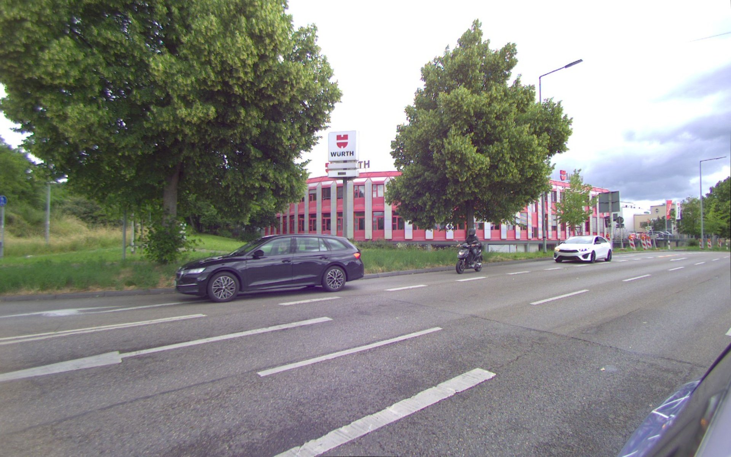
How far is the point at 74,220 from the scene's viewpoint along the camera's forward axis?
2662 centimetres

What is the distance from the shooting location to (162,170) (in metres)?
11.6

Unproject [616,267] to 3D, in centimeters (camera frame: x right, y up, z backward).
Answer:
(1053, -172, -1557)

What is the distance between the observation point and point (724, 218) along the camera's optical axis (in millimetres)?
50607

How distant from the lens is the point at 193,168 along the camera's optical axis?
35.9ft

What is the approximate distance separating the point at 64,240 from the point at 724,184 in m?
81.0

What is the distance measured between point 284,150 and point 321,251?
13.9 ft

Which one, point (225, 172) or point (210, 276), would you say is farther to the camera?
point (225, 172)

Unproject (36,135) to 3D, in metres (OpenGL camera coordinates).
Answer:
(-8.64, 2.28, -10.08)

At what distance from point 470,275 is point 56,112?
12.1 meters

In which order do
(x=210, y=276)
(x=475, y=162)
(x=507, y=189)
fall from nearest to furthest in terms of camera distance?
(x=210, y=276)
(x=475, y=162)
(x=507, y=189)

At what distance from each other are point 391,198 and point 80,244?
19.5 meters

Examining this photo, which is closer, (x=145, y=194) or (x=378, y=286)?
(x=378, y=286)

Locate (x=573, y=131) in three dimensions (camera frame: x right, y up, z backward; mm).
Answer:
(10456, 4357, -18558)

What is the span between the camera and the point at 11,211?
78.0 feet

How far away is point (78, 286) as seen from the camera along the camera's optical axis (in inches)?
382

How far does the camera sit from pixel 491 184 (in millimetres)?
18917

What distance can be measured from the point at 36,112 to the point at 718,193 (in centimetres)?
7956

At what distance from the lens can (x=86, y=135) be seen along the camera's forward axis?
29.5 ft

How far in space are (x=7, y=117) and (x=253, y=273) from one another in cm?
892

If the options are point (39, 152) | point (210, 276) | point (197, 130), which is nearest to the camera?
point (210, 276)

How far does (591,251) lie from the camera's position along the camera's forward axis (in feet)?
61.5

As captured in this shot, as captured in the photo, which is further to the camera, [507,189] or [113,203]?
[507,189]
